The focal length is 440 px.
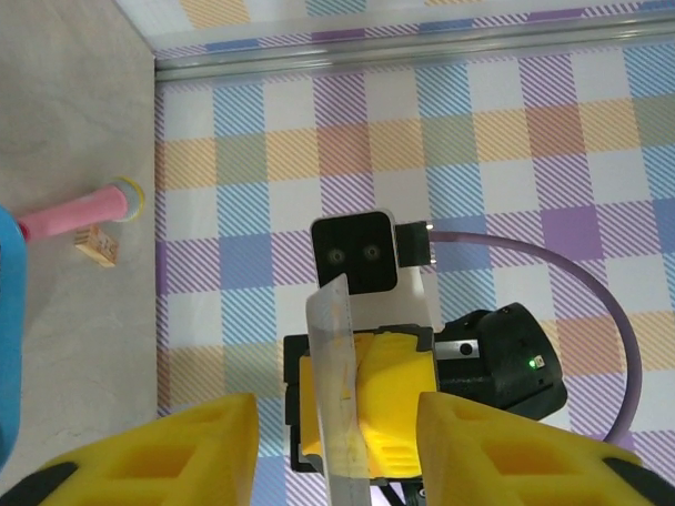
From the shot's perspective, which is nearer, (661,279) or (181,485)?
(181,485)

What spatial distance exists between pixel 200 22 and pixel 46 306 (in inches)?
18.74

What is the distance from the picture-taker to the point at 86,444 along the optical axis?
0.45 m

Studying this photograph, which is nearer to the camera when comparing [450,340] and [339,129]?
[450,340]

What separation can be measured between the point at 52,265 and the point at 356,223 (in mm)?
346

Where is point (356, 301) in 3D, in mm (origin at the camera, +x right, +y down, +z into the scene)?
(10, 24, 220)

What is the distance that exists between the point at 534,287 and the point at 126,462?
72.4 cm

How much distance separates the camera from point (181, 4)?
609 millimetres

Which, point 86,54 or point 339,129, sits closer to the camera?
point 86,54

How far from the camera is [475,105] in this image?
2.435 feet

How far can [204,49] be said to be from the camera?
71.8 cm

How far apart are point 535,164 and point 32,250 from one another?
0.71 m

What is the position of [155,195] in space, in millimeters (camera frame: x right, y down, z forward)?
(-309, -97, 736)

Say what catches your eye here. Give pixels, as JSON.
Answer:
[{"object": "thin rigid card", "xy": [333, 371]}]

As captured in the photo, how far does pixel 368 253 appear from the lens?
0.725ft

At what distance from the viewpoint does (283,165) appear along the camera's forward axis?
73.9 centimetres

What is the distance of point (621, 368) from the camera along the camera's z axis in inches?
26.80

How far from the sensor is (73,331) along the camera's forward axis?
441 mm
